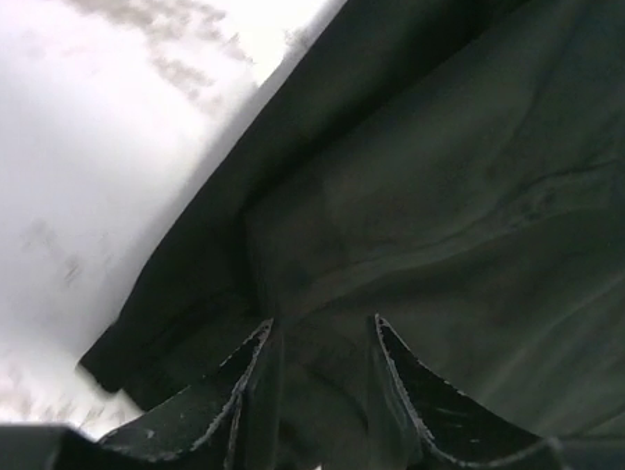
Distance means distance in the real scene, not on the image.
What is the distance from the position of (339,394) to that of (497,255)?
0.080 m

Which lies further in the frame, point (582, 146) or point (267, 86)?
point (582, 146)

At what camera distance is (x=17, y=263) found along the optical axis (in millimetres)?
132

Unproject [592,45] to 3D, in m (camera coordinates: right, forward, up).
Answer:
(0.096, 0.187, 0.065)

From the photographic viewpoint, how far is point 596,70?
192mm

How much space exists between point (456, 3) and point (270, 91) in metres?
0.060

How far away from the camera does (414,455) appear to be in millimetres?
71

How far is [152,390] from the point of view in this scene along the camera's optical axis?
16.3 cm

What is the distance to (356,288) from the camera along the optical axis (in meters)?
0.179

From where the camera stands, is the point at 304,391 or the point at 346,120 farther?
the point at 304,391

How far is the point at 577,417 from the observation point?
0.301 m

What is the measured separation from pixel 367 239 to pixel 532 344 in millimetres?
111

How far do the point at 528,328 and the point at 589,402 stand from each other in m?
0.120

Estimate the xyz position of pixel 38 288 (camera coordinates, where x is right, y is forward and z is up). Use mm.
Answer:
(-69, 137, -13)

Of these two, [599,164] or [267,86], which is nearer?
[267,86]

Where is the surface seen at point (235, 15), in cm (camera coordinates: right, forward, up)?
(-1.8, 13.2, 5.2)

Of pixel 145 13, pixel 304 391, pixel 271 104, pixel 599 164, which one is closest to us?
pixel 145 13

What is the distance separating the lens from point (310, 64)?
0.143 m

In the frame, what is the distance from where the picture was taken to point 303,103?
0.146 meters

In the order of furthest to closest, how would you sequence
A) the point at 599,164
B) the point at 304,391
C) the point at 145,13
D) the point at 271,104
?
the point at 599,164 > the point at 304,391 > the point at 271,104 > the point at 145,13

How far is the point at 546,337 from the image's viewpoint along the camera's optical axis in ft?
0.804

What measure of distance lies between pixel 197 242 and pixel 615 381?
27.4cm

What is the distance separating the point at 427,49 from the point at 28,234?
11.7 centimetres
